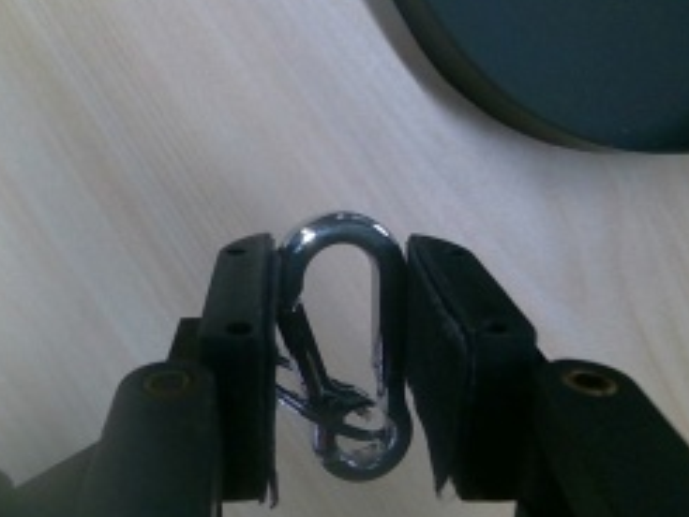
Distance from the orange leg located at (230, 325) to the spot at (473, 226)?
Not in frame

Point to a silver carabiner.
(344, 341)

